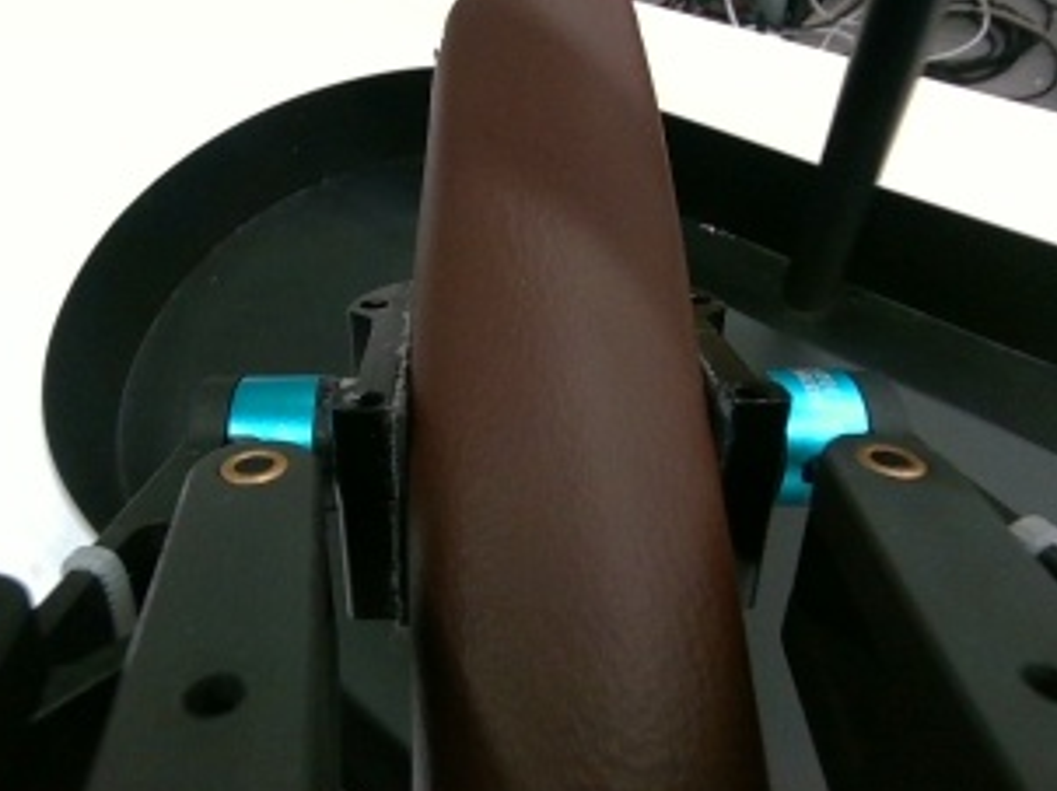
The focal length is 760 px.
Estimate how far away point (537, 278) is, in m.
0.084
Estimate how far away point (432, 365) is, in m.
0.087
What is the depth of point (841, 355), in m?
0.170
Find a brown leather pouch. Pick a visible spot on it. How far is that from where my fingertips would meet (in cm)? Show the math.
Where the fingertips would meet: at (528, 432), depth ≈ 11.2 cm
Brown leather pouch: at (551, 404), depth ≈ 7.8 cm
Ahead = object depth - fingertip depth = 7.8 - 11.2 = -3.4 cm
Right of the fingertips ≈ 0.0 cm
Down from the fingertips ≈ -0.5 cm
Total distance = √(ahead² + right² + down²) = √((-3.4)² + 0.0² + (-0.5)²) = 3.4 cm
